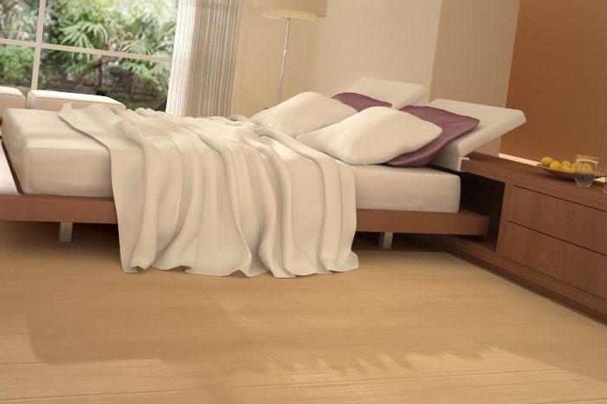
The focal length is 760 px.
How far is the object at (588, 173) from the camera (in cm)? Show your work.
Opposite edges: (586, 155), (586, 187)
Real size: about 15.2 cm
Size in the image = 187 - 155 = 32 px
Distance from the camera = focal length * real size / size in the image = 760 * 15.2 / 32 = 361.0 cm
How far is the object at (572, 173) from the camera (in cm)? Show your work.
Opposite edges: (537, 168), (604, 176)
Real size: about 34.4 cm
Size in the image = sqrt((604 - 537)^2 + (176 - 168)^2) = 67 px
Distance from the camera = focal length * real size / size in the image = 760 * 34.4 / 67 = 390.2 cm
